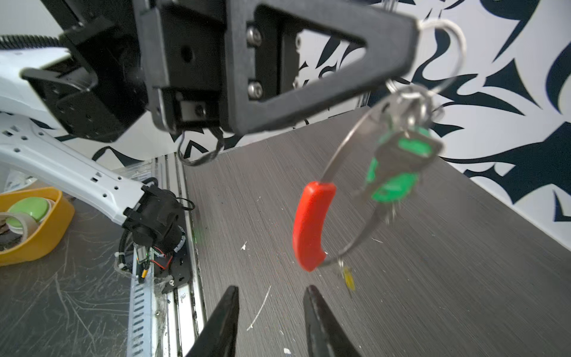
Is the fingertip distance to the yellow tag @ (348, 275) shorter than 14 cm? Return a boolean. false
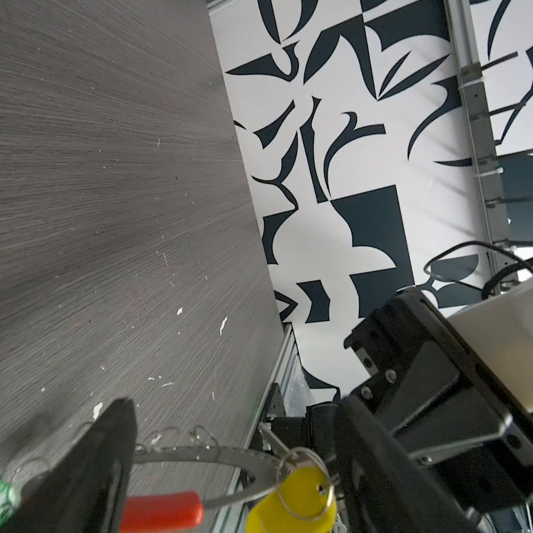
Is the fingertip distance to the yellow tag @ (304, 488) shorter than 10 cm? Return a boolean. true
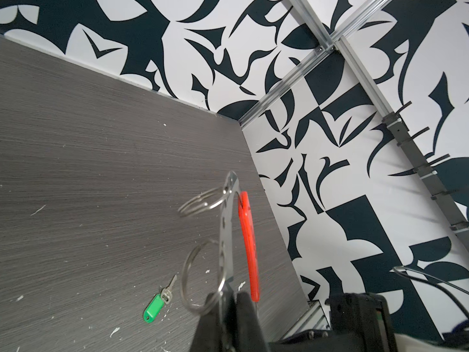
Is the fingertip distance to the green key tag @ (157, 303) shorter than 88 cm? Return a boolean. true
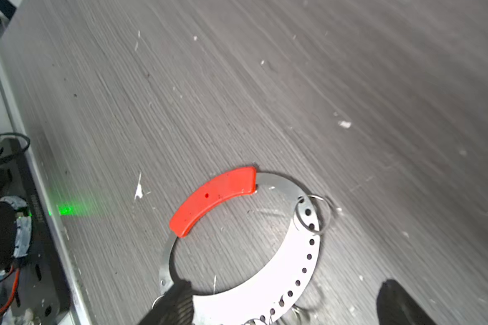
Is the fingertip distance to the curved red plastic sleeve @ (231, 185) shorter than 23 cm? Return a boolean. true
